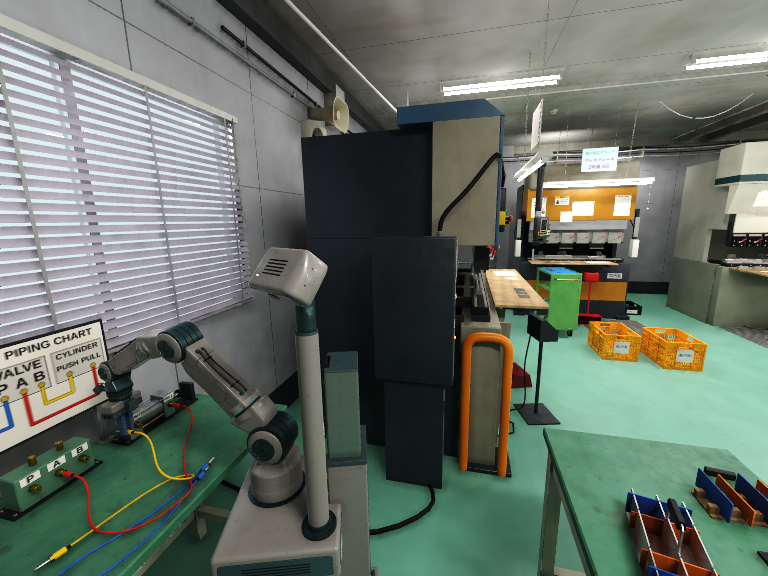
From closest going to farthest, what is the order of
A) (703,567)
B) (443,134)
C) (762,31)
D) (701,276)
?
1. (703,567)
2. (443,134)
3. (762,31)
4. (701,276)

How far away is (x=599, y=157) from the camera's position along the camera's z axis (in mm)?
4669

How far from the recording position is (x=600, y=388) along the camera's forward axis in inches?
126.12

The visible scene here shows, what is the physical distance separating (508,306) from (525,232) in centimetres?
469.6

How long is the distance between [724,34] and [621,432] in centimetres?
342.1

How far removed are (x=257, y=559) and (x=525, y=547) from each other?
4.887 ft

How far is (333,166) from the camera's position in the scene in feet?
6.97

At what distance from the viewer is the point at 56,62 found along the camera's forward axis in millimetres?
1200

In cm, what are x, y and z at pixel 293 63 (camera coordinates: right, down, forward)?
(-76.1, -188.7, 281.5)

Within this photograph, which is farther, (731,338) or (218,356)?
(731,338)

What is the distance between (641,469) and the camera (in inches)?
42.90

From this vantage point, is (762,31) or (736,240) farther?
(736,240)

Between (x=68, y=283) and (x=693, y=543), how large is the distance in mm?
2089

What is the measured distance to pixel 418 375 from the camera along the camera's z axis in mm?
1895

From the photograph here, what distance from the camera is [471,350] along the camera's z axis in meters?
2.07

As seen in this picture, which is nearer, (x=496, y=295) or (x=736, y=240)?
(x=496, y=295)

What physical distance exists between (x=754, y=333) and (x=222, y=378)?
663.7 centimetres

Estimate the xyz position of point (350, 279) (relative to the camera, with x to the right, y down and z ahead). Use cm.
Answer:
(-22.5, -5.7, 224.7)

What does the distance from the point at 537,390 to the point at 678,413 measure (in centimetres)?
120.1

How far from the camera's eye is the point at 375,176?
207.4 centimetres

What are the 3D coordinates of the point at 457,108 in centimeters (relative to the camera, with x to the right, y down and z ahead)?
(39.5, -96.4, 179.8)

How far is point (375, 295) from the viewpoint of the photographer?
1.86 metres

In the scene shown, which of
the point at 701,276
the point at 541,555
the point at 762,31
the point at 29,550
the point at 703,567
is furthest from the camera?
the point at 701,276
